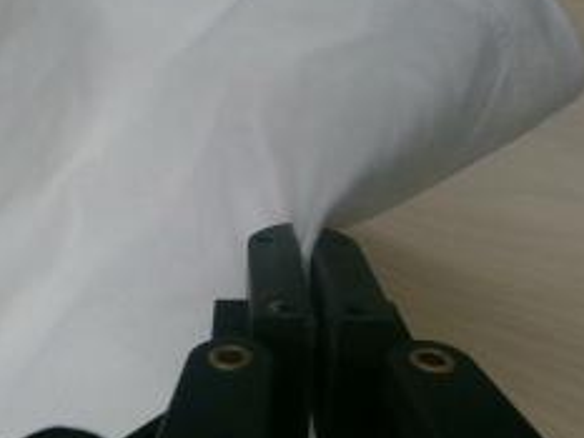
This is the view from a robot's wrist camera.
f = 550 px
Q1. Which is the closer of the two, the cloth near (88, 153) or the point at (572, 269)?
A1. the cloth near (88, 153)

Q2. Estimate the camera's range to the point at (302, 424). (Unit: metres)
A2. roughly 0.075 m

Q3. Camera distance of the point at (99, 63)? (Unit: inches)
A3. roughly 6.0 in

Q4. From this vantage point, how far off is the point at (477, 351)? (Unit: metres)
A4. roughly 0.281 m

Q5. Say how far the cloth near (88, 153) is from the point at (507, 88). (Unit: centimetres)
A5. roughly 10.7 cm

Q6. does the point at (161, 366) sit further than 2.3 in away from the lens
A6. yep

